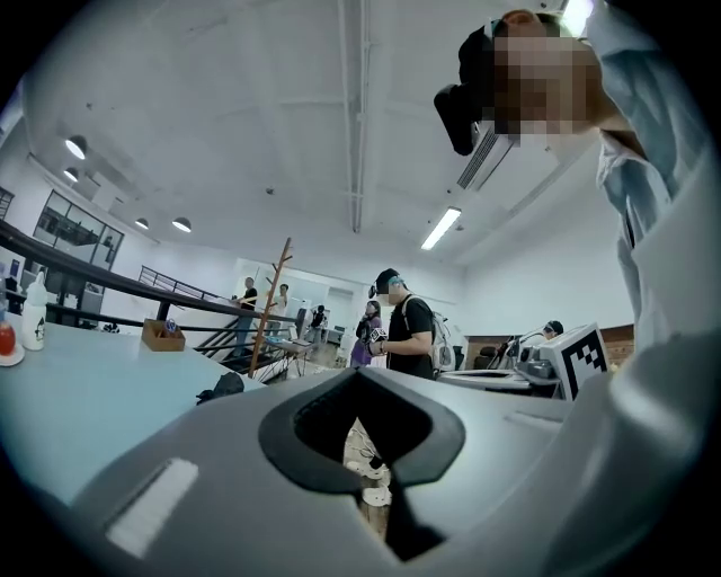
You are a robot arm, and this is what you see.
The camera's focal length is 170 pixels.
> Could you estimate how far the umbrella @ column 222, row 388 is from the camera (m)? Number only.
0.45
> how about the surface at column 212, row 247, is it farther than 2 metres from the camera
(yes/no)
yes
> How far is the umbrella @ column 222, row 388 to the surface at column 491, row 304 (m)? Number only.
4.01
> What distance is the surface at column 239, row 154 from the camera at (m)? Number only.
2.41
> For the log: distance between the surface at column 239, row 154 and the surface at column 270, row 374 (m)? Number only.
3.97
